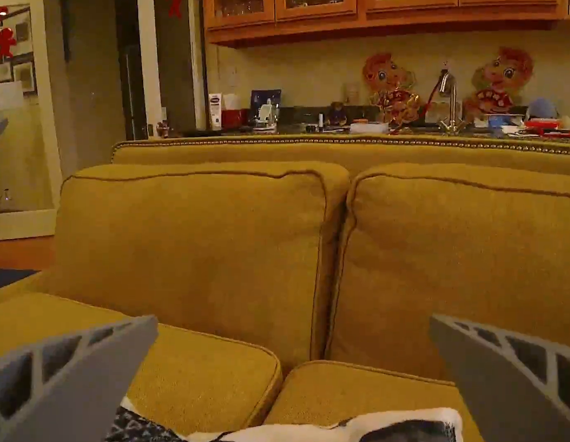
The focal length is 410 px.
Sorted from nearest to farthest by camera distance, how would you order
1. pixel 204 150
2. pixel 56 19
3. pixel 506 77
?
pixel 204 150, pixel 506 77, pixel 56 19

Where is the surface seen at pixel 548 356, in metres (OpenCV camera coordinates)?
(0.053, 0.027, 0.074)

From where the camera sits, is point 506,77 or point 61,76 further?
point 61,76

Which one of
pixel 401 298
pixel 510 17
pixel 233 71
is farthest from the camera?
pixel 233 71

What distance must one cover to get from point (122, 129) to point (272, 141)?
3385 mm

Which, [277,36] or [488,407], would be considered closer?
[488,407]

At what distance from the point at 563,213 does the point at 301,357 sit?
426 mm

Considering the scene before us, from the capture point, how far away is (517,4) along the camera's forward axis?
4.873 ft

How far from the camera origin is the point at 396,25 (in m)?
1.749

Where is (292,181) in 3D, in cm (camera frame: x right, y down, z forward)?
(1.1, -6.6, 66.3)

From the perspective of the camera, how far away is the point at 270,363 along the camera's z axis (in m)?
0.542

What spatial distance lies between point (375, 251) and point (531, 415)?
52.8cm

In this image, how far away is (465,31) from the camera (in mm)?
1791

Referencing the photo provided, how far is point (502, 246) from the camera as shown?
50.7 centimetres

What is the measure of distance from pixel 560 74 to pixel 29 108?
376.9 centimetres

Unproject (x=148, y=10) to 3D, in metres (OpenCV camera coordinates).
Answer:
(-0.641, -0.982, 1.785)

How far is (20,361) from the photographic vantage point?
2.90 inches

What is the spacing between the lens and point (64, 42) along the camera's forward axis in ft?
10.508

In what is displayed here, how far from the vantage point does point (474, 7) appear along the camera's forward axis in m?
1.567

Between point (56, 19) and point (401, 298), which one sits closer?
point (401, 298)

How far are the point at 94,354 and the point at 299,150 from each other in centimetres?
78.7

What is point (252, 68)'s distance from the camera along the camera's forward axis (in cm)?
235.9

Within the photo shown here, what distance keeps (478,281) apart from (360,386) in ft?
0.668
